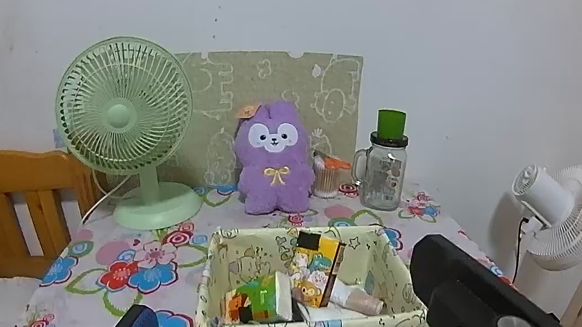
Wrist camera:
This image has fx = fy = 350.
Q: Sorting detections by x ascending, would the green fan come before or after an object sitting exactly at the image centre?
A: before
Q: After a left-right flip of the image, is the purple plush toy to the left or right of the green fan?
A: left
